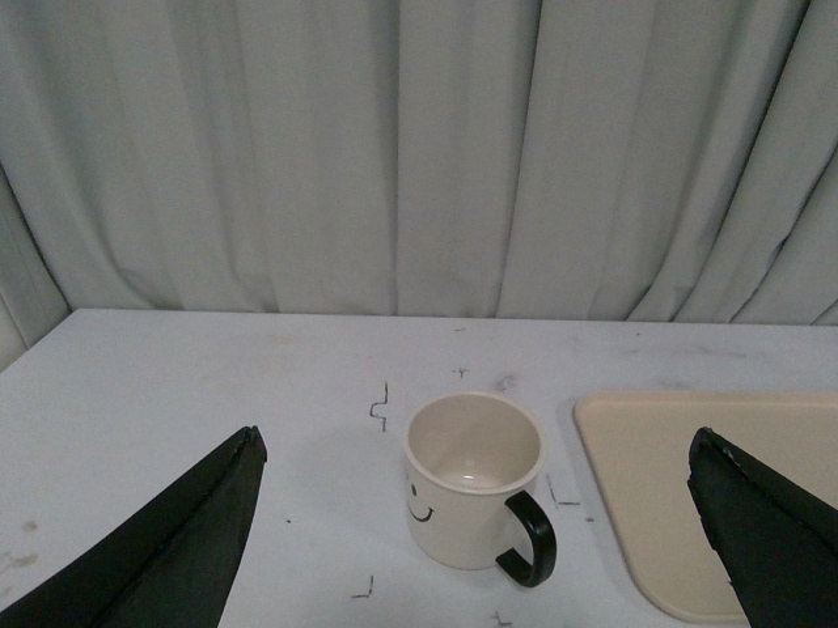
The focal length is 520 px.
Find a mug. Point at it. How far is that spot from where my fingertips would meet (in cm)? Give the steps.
Where the fingertips would meet: at (464, 431), depth ≈ 10.2 cm
Mug: at (473, 445), depth ≈ 40.1 cm
Forward = object depth − fingertip depth = 40.1 − 10.2 = 29.9 cm
Right of the fingertips ≈ 3.3 cm
Down from the fingertips ≈ 7.4 cm
Distance = √(forward² + right² + down²) = √(29.9² + 3.3² + 7.4²) = 31.0 cm
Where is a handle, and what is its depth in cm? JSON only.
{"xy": [528, 575], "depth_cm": 32.6}
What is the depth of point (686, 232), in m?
0.547
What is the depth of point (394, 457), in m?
0.438
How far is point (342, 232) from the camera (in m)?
0.546
